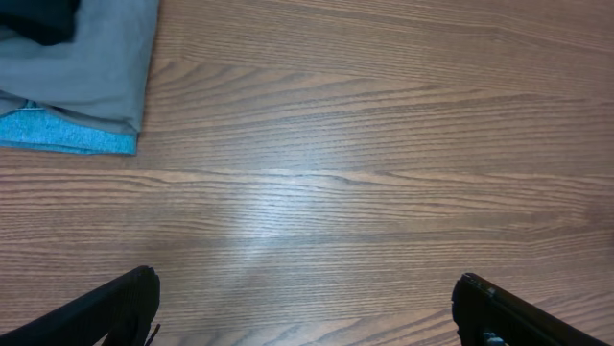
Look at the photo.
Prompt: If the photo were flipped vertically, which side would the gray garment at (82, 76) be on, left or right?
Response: Left

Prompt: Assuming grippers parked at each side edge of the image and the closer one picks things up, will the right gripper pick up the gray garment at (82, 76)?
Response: No

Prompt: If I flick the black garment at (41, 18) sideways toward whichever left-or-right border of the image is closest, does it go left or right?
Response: Left

